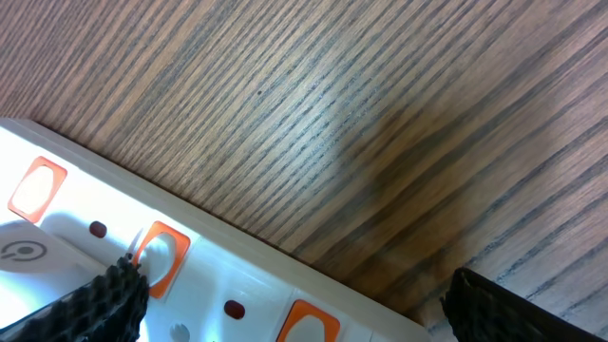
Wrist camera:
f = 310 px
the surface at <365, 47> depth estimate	10.1 cm
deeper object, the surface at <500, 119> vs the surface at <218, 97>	the surface at <218, 97>
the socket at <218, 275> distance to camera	9.6 cm
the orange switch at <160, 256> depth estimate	10.0 cm
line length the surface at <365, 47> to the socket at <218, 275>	8.7 cm
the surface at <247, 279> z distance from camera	9.5 cm
